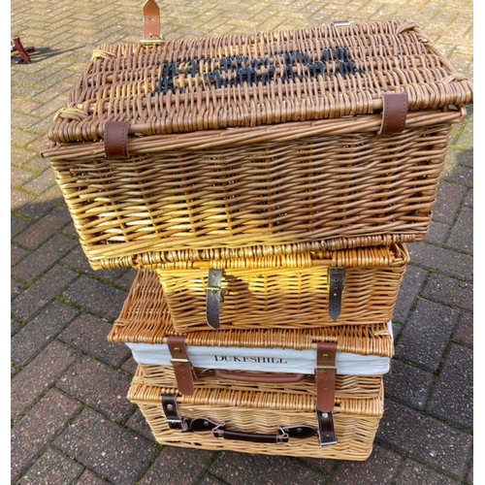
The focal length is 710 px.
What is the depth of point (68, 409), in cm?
131.9
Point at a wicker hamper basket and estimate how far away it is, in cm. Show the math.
Pixel: (249, 351)
Edge pixels: (108, 336), (387, 371)
Span in the image = √((387 − 108)² + (371 − 336)²) = 281 px
Physical span ≈ 43.3 cm
Depth = focal length × physical span / span in the image = 710 × 43.3 / 281 = 109.4 cm
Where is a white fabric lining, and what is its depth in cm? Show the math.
Pixel: (262, 359)
Edge pixels: (132, 353), (390, 363)
Span in the image = √((390 − 132)² + (363 − 353)²) = 258 px
Physical span ≈ 39.5 cm
Depth = focal length × physical span / span in the image = 710 × 39.5 / 258 = 108.7 cm
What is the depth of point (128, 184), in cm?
90.3
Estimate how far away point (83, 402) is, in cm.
132.9
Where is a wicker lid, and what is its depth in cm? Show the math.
Pixel: (258, 81)
Edge pixels: (69, 99), (468, 79)
Span in the image = √((468 − 69)² + (99 − 79)²) = 400 px
Physical span ≈ 52.8 cm
Depth = focal length × physical span / span in the image = 710 × 52.8 / 400 = 93.7 cm
